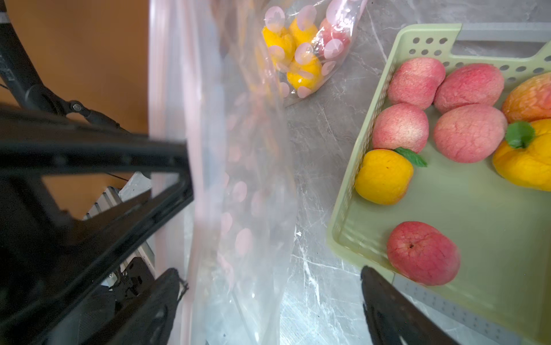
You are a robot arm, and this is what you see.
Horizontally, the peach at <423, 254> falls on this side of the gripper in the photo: right
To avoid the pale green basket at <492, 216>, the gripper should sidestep left.
